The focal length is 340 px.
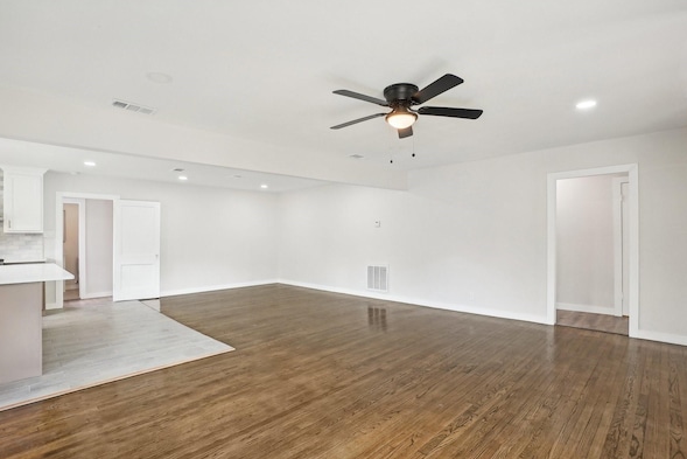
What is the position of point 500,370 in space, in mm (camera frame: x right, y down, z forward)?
(1643, 1472, 3487)

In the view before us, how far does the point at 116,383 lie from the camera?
128 inches

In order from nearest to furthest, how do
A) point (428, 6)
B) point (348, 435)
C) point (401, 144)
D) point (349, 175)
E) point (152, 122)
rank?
point (428, 6) < point (348, 435) < point (152, 122) < point (401, 144) < point (349, 175)

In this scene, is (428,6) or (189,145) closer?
(428,6)

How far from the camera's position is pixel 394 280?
23.6 ft

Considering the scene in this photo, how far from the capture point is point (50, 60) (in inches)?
101

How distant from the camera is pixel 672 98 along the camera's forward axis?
327 cm

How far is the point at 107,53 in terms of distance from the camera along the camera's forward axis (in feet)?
8.13

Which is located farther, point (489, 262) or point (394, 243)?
point (394, 243)

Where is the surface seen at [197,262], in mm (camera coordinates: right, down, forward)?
(-3645, 821, 8450)

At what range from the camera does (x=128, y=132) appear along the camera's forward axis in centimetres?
369

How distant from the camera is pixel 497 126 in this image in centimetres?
412

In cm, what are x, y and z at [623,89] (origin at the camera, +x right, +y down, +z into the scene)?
(256, -128, 307)

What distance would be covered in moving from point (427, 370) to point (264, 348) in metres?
2.01

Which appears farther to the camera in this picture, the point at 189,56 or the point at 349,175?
the point at 349,175

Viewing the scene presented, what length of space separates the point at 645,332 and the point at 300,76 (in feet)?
17.6

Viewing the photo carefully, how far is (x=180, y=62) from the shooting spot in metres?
2.62

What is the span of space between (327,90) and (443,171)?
3.93 meters

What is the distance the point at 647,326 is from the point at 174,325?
6765 millimetres

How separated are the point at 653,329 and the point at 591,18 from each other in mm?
4344

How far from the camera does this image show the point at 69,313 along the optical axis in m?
6.09

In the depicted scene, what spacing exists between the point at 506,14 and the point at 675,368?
4.00 metres

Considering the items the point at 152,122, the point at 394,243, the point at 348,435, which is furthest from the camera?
the point at 394,243
